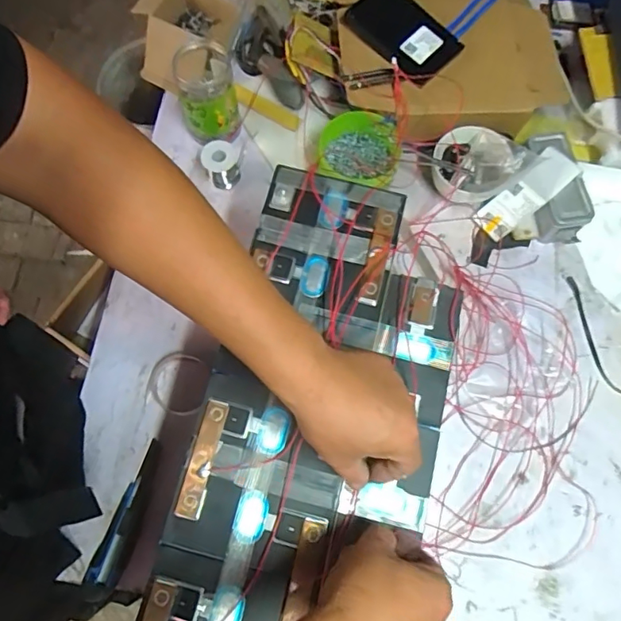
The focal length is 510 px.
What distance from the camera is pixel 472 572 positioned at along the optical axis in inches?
24.60

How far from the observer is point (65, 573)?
602 millimetres

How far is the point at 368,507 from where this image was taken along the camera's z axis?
46.2cm

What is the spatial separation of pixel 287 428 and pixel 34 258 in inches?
54.15

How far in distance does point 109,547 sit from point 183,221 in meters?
0.47

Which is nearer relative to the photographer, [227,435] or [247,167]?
[227,435]

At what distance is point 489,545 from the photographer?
63.6cm

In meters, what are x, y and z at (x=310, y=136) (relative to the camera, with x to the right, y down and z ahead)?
(-0.001, -0.282, 0.839)

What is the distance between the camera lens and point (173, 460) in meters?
0.65

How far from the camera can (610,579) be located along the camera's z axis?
2.055ft

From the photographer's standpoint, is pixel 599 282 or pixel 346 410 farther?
pixel 599 282

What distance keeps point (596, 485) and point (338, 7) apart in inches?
31.99

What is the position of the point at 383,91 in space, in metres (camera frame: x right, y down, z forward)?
(0.108, -0.324, 0.773)

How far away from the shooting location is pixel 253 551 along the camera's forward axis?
1.457 feet

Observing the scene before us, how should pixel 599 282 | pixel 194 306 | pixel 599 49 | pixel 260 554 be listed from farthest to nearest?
pixel 599 49
pixel 599 282
pixel 260 554
pixel 194 306

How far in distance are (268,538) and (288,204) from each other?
33.9 centimetres

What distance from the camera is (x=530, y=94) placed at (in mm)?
786

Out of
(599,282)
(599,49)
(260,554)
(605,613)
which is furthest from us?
(599,49)

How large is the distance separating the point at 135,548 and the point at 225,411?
0.900 ft

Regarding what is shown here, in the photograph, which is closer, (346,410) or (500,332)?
(346,410)

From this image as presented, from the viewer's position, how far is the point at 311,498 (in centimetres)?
46.1

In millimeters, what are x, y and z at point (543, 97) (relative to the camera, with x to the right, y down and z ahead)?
(346, -317, 782)

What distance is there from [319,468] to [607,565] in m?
0.43
